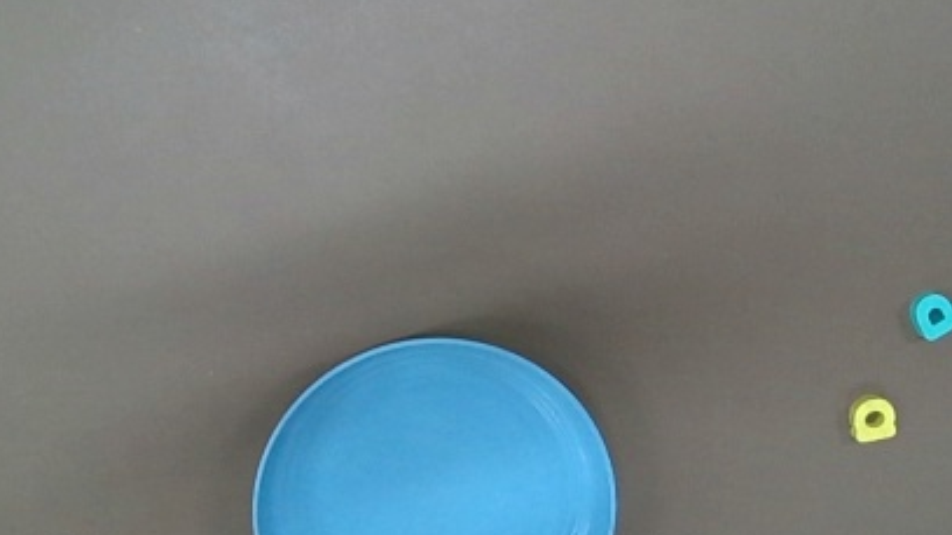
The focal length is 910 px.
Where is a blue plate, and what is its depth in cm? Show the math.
Pixel: (436, 487)
Edge pixels: (253, 509), (614, 509)
Size in pixels = 614 - 253 = 361 px
Real size ≈ 19.6 cm
Depth = focal length × real size / size in pixels = 910 × 19.6 / 361 = 49.4 cm
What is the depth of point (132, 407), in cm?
50.1
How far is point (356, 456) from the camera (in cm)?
50.5
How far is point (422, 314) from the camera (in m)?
0.502
